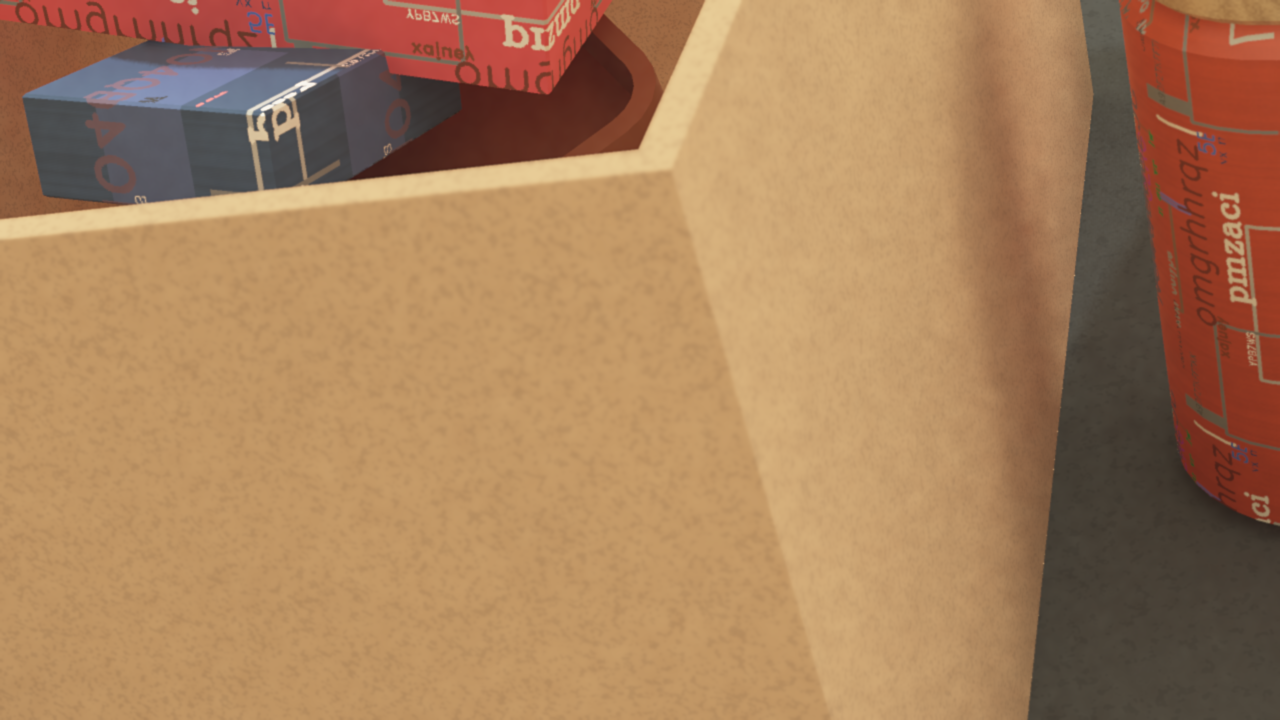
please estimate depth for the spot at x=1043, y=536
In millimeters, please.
474 millimeters.
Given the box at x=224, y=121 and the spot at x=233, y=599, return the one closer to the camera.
The spot at x=233, y=599.
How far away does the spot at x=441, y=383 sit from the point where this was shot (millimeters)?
249 millimeters.
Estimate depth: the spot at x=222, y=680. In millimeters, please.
299 millimeters.
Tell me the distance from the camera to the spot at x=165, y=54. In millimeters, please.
507 millimeters.
